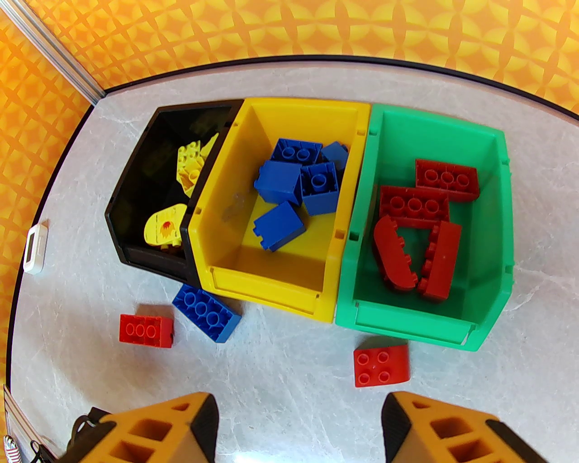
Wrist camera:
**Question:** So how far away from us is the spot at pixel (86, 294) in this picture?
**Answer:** 34.5 cm

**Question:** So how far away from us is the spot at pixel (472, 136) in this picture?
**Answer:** 20.8 cm

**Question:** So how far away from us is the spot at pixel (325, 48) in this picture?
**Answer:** 37.0 cm

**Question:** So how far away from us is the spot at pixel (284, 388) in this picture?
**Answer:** 25.2 cm

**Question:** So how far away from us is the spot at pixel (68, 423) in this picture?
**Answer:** 29.2 cm

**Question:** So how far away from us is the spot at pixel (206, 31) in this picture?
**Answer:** 37.2 cm

